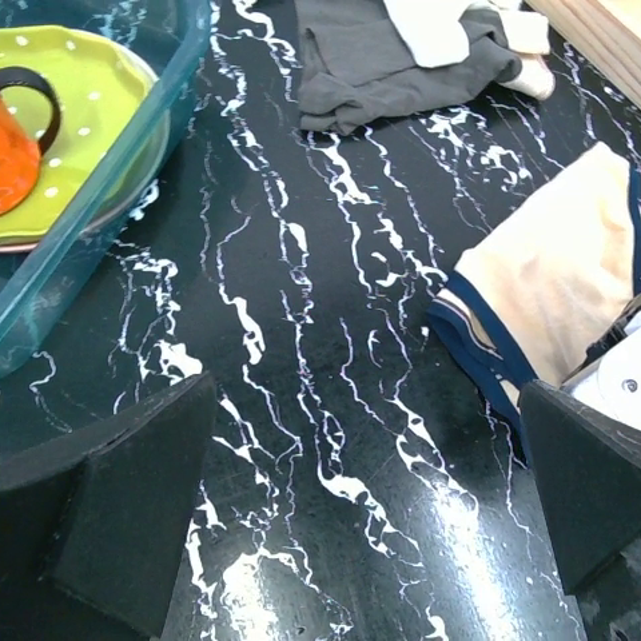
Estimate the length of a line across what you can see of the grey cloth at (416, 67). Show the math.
True size ≈ 18.3 cm
Opposite edges: (305, 67), (520, 67)
Apparent size = 520 − 305 = 215 px
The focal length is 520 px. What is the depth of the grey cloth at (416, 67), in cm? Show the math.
Depth = focal length × true size / apparent size = 520 × 18.3 / 215 = 44.3 cm
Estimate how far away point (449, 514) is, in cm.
33.5
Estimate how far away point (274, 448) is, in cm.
34.3
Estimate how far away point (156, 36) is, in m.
0.458
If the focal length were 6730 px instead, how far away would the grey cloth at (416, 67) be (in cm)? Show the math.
Depth = focal length × true size / apparent size = 6730 × 18.3 / 215 = 572.8 cm
